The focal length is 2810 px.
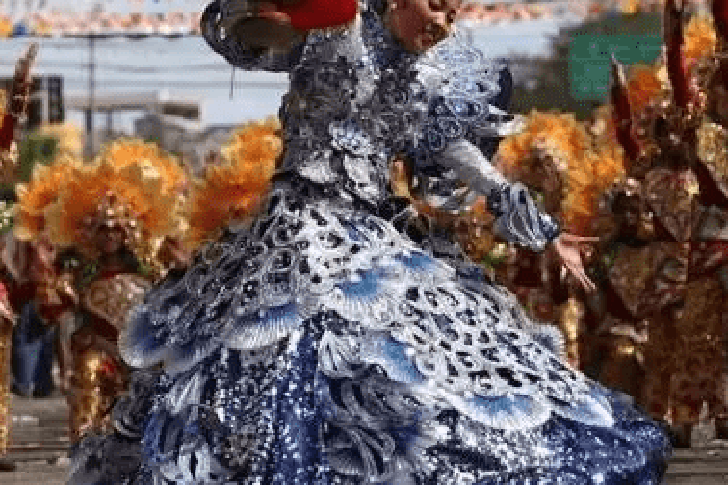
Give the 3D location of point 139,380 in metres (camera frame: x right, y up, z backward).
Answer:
(-0.70, -0.43, -8.76)

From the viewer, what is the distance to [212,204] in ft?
51.2

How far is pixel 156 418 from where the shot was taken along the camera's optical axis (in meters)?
8.40

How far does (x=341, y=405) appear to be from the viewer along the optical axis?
325 inches

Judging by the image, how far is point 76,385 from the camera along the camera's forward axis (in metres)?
17.4

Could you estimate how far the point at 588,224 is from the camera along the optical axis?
61.7ft

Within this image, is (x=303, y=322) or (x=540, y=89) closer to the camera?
(x=303, y=322)

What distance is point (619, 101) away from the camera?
17.9 m

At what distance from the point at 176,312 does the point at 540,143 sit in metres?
12.3

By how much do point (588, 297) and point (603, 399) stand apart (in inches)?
406

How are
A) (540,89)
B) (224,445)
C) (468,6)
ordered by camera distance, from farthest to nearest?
(540,89)
(468,6)
(224,445)

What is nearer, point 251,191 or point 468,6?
point 251,191

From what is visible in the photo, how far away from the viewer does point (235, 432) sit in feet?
27.0

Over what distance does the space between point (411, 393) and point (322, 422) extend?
0.27 m

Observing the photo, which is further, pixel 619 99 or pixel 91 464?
pixel 619 99

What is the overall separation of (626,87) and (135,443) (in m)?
9.91

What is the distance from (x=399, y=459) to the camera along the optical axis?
8.14 m

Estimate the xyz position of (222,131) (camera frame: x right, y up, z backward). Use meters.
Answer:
(-3.01, 2.36, -59.85)

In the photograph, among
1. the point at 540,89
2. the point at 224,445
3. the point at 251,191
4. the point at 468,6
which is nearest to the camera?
the point at 224,445

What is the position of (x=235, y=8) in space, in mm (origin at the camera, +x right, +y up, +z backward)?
(-399, 729, -8750)

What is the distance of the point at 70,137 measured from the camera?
57.7 metres

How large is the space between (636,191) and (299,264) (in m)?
9.32

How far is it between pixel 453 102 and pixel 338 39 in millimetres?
476
